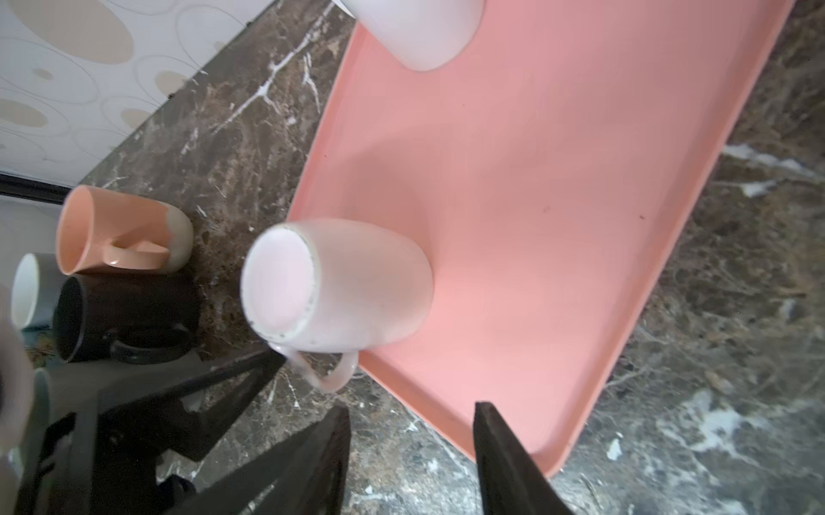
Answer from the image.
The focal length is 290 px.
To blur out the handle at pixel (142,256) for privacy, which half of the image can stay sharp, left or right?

right

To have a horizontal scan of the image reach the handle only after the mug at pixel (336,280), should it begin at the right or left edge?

right

